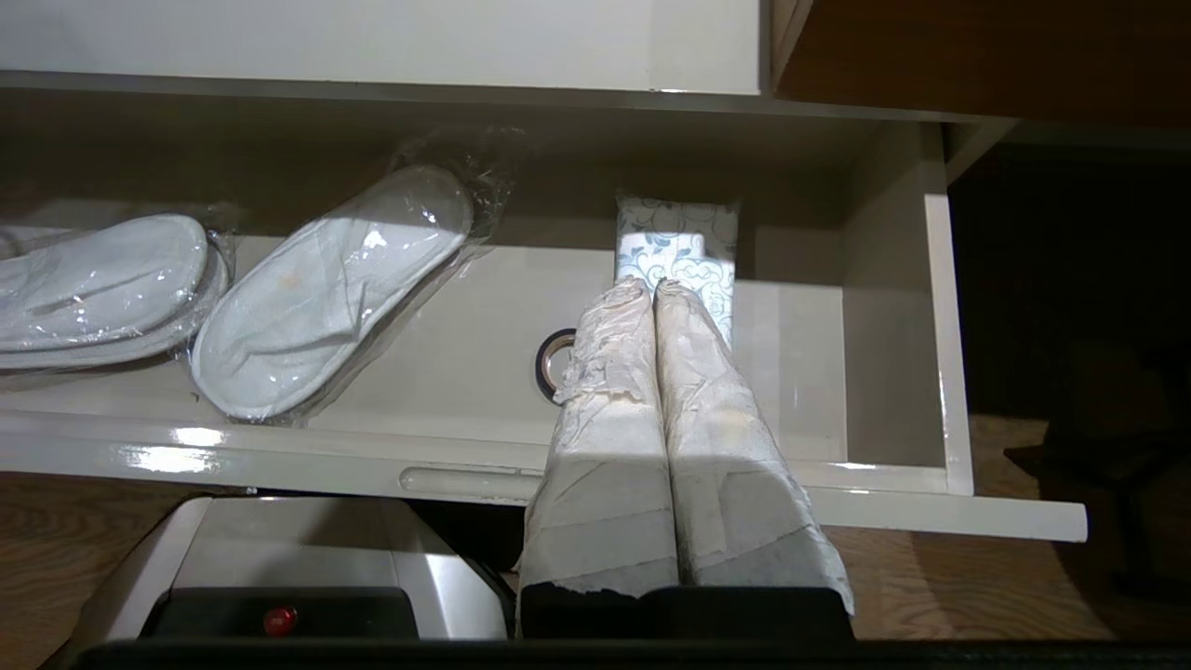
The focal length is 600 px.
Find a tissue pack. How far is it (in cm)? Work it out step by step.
Position in the image: (676, 242)
Endpoints: (615, 268), (734, 273)
Size in the image = sqrt((734 - 615)^2 + (273 - 268)^2) = 119 px
True size ≈ 9.9 cm
Depth = focal length * true size / size in the image = 600 * 9.9 / 119 = 49.9 cm
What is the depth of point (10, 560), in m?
0.855
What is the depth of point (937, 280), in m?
0.383
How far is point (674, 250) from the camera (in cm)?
50.1
